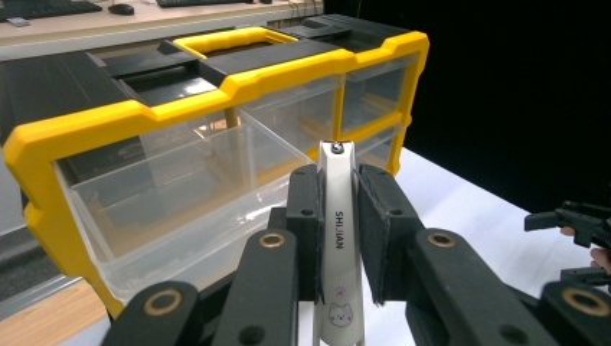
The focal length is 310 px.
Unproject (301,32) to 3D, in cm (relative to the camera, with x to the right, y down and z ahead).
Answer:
(-0.5, -16.3, 36.1)

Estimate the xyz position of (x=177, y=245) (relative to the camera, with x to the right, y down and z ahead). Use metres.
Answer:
(-0.060, 0.034, 0.146)

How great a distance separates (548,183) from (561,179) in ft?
0.133

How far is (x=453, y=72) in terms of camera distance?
1167 millimetres

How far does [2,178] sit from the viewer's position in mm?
1101

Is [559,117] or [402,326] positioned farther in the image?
[559,117]

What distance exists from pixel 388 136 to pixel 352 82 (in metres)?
0.106

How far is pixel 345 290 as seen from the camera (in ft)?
0.273

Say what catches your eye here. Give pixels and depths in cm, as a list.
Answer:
- white nail clipper [336, 244]: 8.8 cm

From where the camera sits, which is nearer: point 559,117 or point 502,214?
point 502,214

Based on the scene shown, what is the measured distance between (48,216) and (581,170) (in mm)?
1282

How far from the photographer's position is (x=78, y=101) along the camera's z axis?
19.2cm

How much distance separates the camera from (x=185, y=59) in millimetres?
262

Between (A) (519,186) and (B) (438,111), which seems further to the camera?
(B) (438,111)

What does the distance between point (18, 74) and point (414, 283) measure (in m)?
0.297

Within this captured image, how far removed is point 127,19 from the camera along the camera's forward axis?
1149 mm

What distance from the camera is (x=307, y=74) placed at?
10.67 inches

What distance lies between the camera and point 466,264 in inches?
2.47
